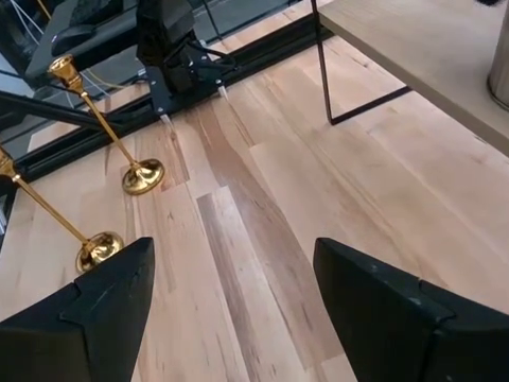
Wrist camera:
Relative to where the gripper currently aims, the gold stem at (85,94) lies 15.7 cm left and 2.0 cm up.
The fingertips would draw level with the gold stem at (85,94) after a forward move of 32.2 cm.
